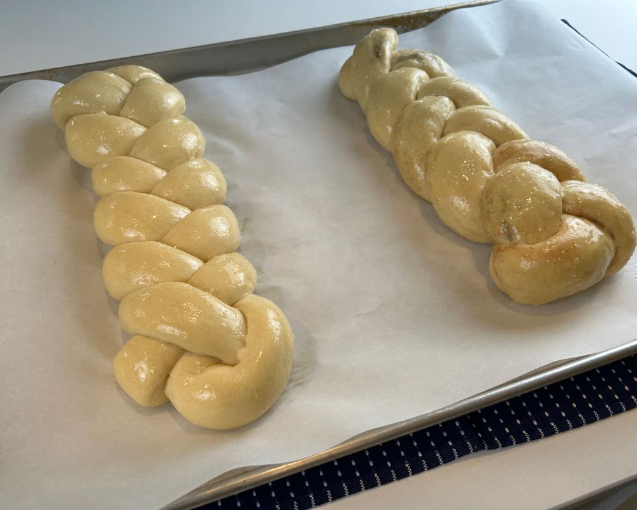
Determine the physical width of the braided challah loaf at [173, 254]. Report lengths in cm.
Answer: 8.9 cm
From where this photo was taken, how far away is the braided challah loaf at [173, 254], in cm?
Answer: 58.8 cm
